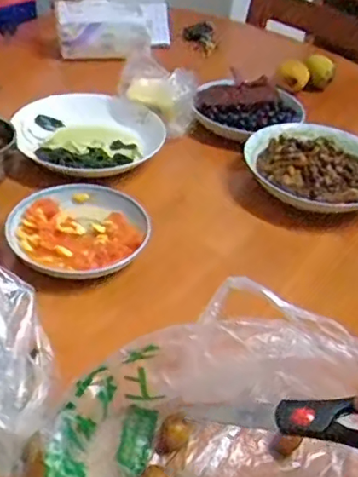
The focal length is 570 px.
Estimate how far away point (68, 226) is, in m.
0.618
